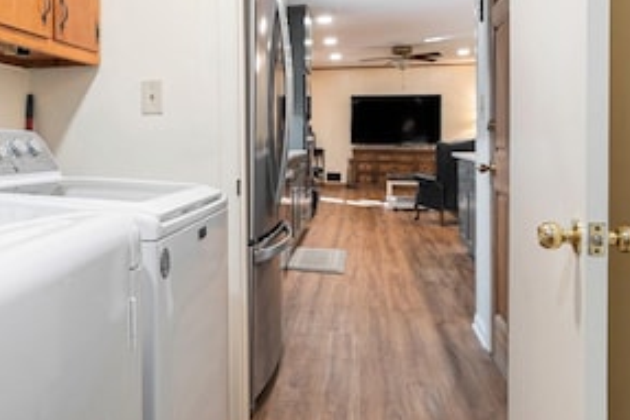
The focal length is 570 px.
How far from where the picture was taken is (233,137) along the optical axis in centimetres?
202

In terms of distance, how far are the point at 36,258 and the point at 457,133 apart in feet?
34.8

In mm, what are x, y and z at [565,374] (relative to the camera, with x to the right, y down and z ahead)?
(487, 328, 1406)

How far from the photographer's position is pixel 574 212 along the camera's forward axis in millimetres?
1289

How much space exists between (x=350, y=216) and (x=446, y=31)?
2.77m

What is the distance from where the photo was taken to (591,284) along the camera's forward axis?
1241 millimetres

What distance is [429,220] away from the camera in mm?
7450

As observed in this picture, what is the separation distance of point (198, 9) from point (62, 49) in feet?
1.68

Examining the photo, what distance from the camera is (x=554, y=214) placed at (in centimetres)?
143

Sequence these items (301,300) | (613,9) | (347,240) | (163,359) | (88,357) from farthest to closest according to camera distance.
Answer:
(347,240)
(301,300)
(613,9)
(163,359)
(88,357)

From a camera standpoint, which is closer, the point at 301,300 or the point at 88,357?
the point at 88,357

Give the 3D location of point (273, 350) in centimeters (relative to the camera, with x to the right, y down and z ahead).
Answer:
(-21, 60, 259)

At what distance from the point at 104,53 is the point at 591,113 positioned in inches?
61.4

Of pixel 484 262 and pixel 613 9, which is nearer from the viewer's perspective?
pixel 613 9

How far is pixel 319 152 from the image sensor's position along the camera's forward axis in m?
10.5

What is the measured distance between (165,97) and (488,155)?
5.85 ft

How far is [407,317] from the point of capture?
145 inches

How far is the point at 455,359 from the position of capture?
309 cm

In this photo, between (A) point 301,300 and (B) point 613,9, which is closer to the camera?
(B) point 613,9

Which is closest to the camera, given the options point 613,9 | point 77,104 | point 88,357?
point 88,357

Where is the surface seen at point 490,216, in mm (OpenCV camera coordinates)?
(803, 6, 3128)

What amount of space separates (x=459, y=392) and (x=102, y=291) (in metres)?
2.19

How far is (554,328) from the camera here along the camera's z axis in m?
1.49
